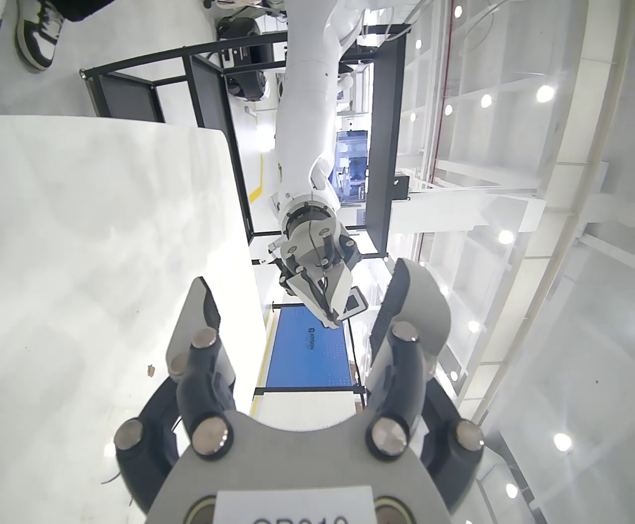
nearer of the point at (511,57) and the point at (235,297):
point at (235,297)
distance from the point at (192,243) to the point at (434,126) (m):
3.81
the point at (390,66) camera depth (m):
0.70
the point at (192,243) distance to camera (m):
0.35
